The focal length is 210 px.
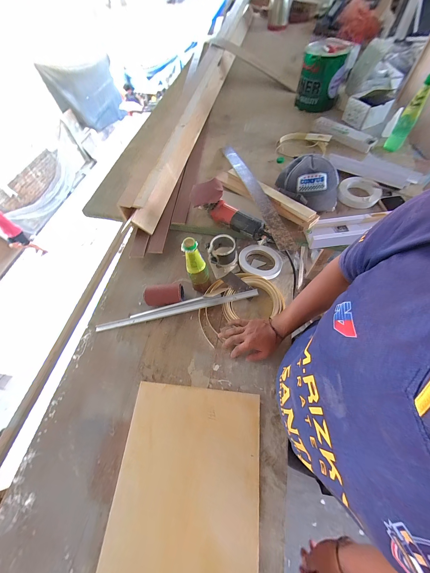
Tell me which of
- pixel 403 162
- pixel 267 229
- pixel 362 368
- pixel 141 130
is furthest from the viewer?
pixel 141 130

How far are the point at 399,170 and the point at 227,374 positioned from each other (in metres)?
0.909

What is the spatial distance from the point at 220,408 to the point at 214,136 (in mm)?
1080

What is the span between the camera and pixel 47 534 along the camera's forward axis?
1.419 feet

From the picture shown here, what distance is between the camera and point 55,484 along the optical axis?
0.470m

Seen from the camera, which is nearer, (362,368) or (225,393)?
(362,368)

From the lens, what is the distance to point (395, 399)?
0.179 m

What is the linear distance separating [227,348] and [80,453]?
16.43 inches

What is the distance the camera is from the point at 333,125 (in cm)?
86.2

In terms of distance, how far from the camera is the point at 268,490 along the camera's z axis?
0.441m

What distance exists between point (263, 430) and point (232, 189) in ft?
2.490

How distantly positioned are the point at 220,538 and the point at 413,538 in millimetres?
412

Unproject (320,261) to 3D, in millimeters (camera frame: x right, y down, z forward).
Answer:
(545, -131, 1103)

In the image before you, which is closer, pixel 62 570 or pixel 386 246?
pixel 386 246

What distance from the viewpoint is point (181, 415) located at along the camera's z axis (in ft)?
1.650

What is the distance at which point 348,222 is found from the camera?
0.650 m

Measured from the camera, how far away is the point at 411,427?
6.46 inches

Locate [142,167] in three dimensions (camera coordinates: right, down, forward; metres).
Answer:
(-0.268, -0.441, 0.796)

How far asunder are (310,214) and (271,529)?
731 mm

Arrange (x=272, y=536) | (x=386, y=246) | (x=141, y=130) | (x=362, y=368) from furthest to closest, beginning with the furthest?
(x=141, y=130) > (x=272, y=536) > (x=386, y=246) > (x=362, y=368)

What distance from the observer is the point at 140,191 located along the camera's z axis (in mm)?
729

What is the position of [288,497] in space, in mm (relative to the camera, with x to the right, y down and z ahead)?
(349, 1004, 1017)
